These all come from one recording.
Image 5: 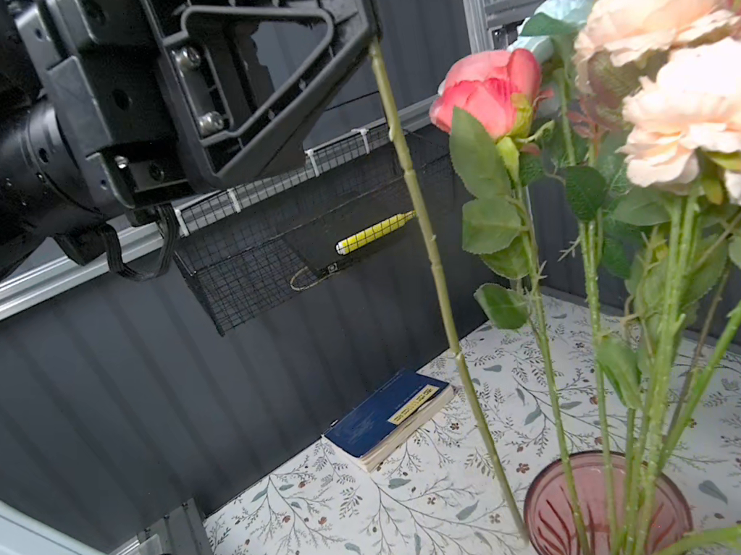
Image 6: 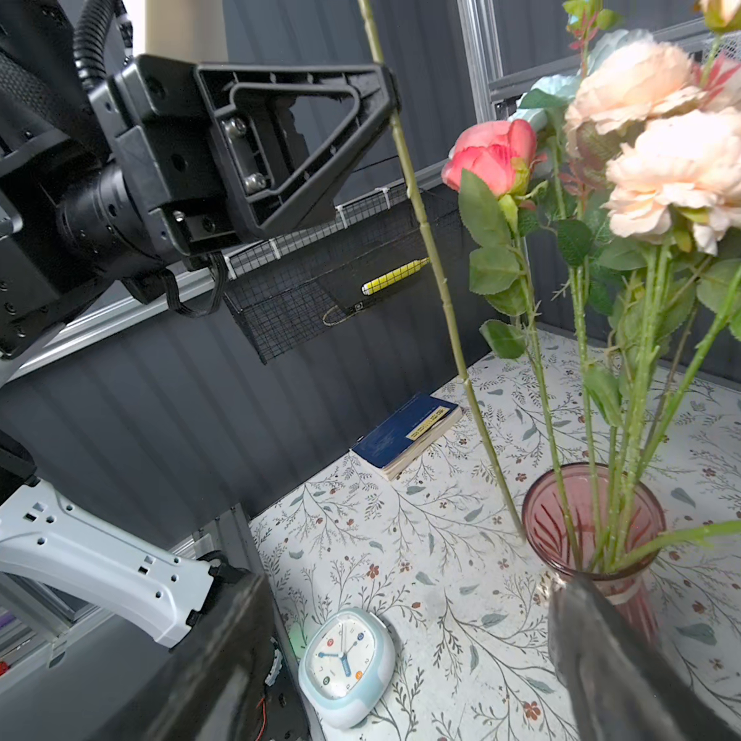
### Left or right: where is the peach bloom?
right

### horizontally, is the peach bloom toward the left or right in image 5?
right

